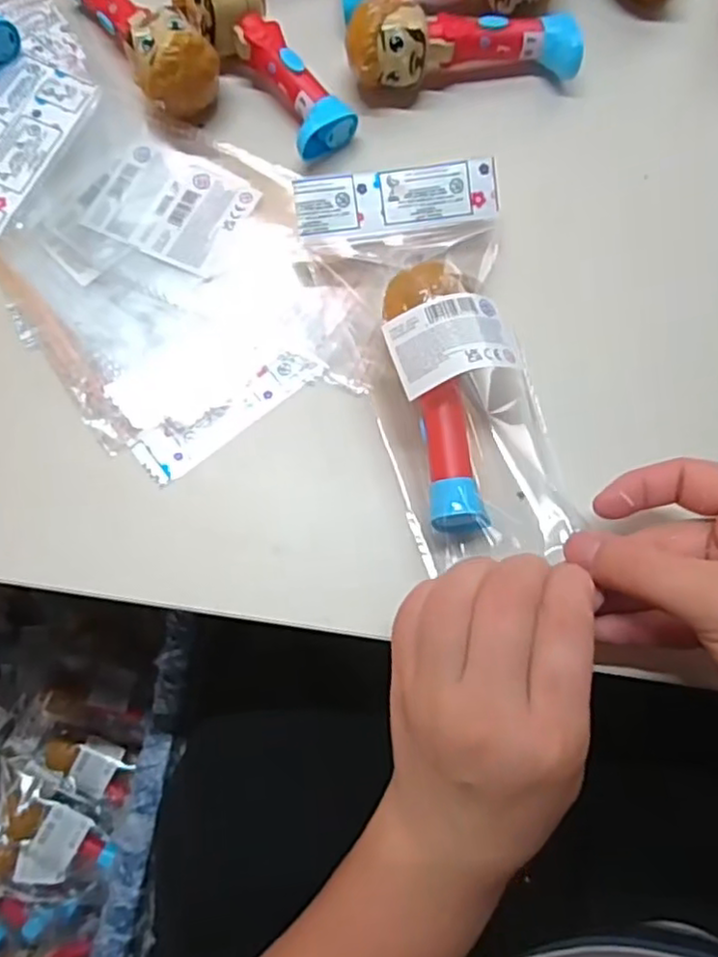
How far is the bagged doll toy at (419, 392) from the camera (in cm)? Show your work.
Endpoints: (384, 170), (479, 555)
Real size ~ 18.4 cm
Apparent size = sqrt((479 - 384)**2 + (555 - 170)**2) = 397 px
Focal length ~ 680 px
Distance from the camera = focal length * real size / apparent size = 680 * 18.4 / 397 = 31.5 cm
